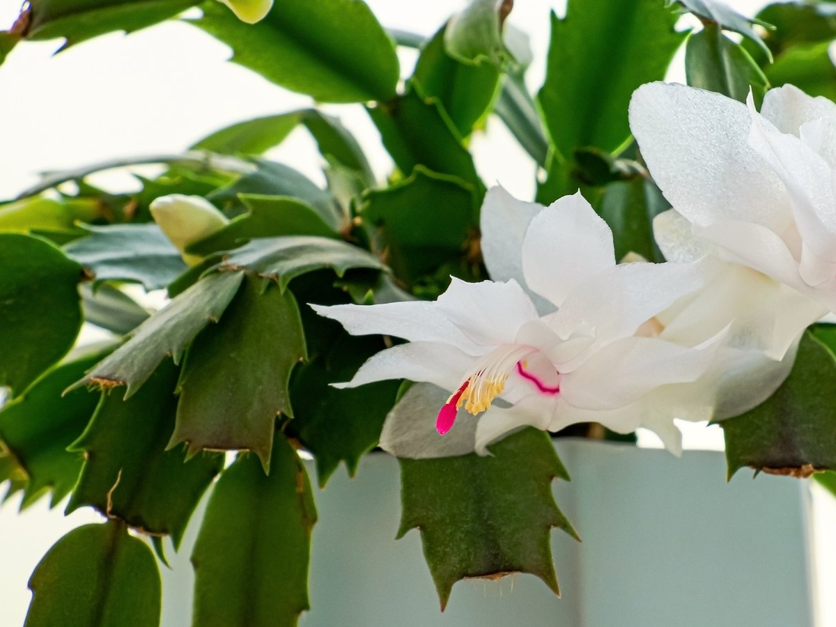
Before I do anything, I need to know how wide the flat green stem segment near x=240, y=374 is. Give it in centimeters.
About 2 cm, judging by the image.
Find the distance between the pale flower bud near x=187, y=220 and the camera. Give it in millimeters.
309 mm, roughly.
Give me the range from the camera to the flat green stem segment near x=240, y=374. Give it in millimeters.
The camera is 260 mm from the flat green stem segment near x=240, y=374.
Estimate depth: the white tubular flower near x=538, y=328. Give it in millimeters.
It's about 231 mm away.
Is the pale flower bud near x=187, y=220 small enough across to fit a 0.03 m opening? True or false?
True
